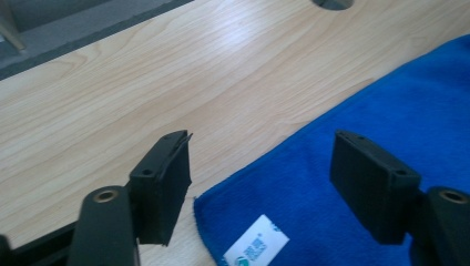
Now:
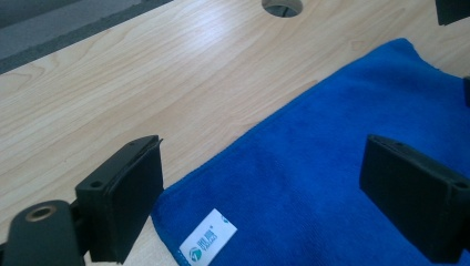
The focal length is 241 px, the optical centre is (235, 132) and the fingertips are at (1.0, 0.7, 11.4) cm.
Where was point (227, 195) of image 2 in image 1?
[277, 200]
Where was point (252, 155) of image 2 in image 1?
[303, 157]
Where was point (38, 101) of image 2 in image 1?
[80, 89]
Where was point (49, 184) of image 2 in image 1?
[89, 175]
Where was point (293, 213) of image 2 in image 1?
[351, 226]
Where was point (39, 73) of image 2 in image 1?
[81, 62]
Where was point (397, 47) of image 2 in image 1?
[466, 43]
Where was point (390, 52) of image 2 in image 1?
[459, 49]
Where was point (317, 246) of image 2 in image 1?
out of view
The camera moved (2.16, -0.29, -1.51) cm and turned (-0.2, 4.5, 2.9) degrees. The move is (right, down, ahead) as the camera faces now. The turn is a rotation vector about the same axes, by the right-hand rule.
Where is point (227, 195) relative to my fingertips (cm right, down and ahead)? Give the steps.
Match in image 1: (277, 200)
Lens distortion: small
With the camera's turn undone = (277, 200) rotated by (0.2, -4.5, -2.9) degrees = (261, 197)
Parallax in x = 261 - 227 = 34 px
Pixels from centre = 261 - 235 = 26 px
Depth = (focal length * move right - pixels from centre * move ahead) / parallax = (241 * 2.16 - 26 * (-1.51)) / 34 = (520.56 - (-39.26)) / 34 = 559.82 / 34 = 16.5 cm
Right of the camera = (x - centre x) * depth / focal length = (227 - 235) * 16.5 / 241 = -0.5 cm
Down from the camera = (y - centre y) * depth / focal length = (195 - 132) * 16.5 / 241 = 4.3 cm
From the fingertips = (right, down, depth) - fingertips = (-0.5, 4.3, 16.5) - (1.0, 0.7, 11.4) = (-1.5, 3.6, 5.1) cm
Between the fingers? no
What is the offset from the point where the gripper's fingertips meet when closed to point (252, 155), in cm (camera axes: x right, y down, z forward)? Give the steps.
Match in image 1: (303, 157)
Lens distortion: small
With the camera's turn undone = (303, 157) rotated by (0.2, -4.5, -2.9) degrees = (284, 153)
Parallax in x = 284 - 252 = 32 px
Pixels from centre = 284 - 235 = 49 px
Depth = (focal length * move right - pixels from centre * move ahead) / parallax = (241 * 2.16 - 49 * (-1.51)) / 32 = (520.56 - (-73.99)) / 32 = 594.55 / 32 = 18.6 cm
Right of the camera = (x - centre x) * depth / focal length = (252 - 235) * 18.6 / 241 = 1.3 cm
Down from the camera = (y - centre y) * depth / focal length = (155 - 132) * 18.6 / 241 = 1.8 cm
From the fingertips = (right, down, depth) - fingertips = (1.3, 1.8, 18.6) - (1.0, 0.7, 11.4) = (0.3, 1.1, 7.2) cm
Between the fingers? no
